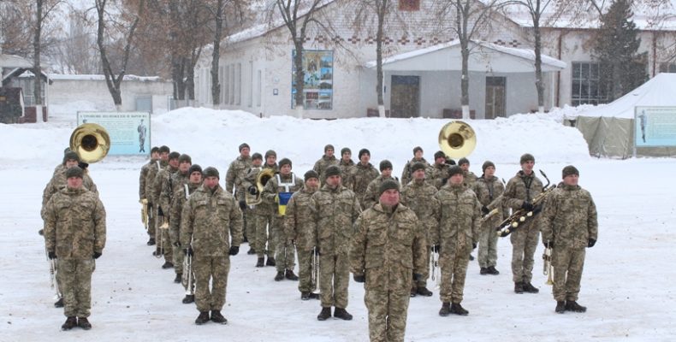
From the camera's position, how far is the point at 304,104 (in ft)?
153

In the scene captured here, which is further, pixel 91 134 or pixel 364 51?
pixel 364 51

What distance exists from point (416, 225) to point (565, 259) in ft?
10.8

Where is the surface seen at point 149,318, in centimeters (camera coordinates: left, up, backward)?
(226, -177, -1180)

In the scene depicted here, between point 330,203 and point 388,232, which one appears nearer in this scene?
point 388,232

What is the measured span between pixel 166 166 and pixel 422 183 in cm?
496

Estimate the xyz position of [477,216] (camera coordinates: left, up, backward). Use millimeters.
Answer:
(-1714, -564, -12125)

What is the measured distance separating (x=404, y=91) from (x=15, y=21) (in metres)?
18.5

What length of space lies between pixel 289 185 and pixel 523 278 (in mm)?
3717

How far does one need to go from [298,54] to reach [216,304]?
30206 mm

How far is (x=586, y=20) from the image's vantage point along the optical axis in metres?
51.2

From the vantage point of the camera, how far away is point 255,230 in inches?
645

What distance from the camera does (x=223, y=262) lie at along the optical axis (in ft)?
37.1

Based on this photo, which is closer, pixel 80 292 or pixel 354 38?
pixel 80 292

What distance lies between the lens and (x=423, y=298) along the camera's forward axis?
515 inches

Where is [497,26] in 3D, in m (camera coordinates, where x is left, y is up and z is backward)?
(-8.05, 7.27, -49.62)

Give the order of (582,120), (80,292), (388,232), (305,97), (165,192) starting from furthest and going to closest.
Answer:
(305,97) → (582,120) → (165,192) → (80,292) → (388,232)

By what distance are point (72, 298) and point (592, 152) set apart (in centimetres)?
2932

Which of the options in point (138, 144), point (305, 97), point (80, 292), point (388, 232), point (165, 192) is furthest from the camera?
point (305, 97)

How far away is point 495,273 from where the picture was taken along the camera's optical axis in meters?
14.9

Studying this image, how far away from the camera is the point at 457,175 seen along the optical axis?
12078 mm

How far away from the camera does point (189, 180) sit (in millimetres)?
12992

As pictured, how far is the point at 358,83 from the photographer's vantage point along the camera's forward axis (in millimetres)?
47688
